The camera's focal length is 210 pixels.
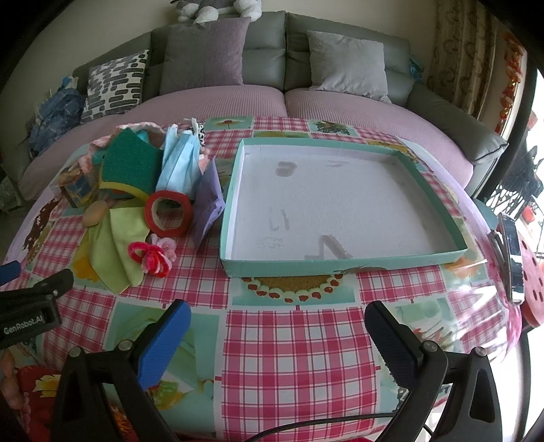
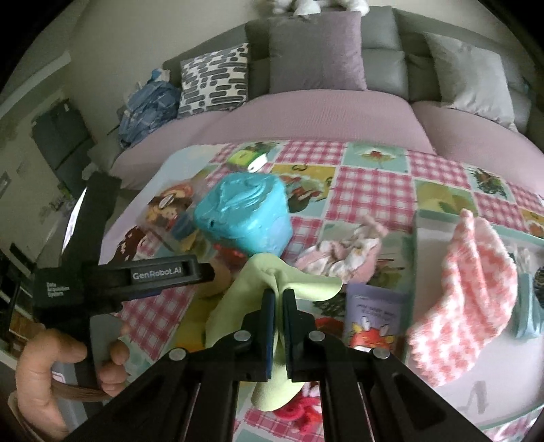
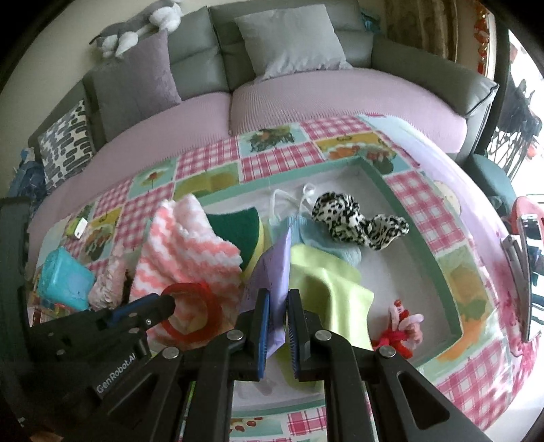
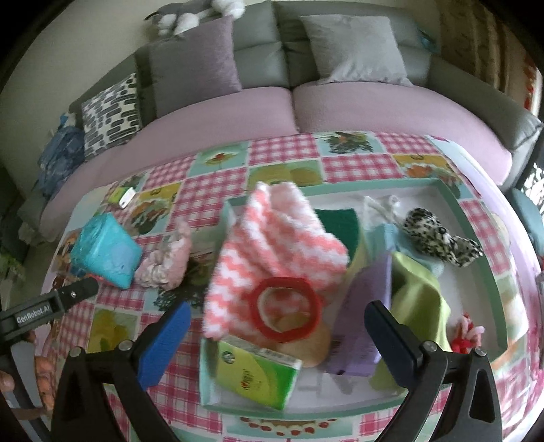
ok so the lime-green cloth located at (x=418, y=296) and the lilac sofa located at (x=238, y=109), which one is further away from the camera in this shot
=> The lilac sofa.
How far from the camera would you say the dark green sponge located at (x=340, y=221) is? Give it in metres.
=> 0.202 meters.
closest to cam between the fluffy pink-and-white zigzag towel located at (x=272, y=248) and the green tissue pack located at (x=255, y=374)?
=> The green tissue pack.
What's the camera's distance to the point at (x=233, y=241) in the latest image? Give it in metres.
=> 0.185 meters.
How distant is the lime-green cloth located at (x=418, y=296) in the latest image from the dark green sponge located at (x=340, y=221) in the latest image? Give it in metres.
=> 0.107 meters.
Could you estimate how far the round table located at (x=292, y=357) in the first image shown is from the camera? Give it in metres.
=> 0.146 meters.
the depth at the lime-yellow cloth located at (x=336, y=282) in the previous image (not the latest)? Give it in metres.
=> 0.130 meters.
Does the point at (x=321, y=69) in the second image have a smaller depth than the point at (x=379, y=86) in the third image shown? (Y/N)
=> N.
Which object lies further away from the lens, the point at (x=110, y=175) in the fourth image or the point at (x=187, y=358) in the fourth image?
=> The point at (x=110, y=175) in the fourth image.
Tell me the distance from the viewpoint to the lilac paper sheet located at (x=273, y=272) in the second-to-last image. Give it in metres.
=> 0.126 meters.
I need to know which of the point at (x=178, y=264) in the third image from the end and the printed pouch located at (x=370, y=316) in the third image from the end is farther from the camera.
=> The printed pouch located at (x=370, y=316) in the third image from the end.
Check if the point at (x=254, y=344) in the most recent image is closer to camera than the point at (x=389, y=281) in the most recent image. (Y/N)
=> N.
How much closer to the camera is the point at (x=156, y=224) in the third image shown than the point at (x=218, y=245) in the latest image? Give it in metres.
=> 0.070 meters.
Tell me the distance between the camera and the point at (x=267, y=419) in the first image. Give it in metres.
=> 0.113 meters.
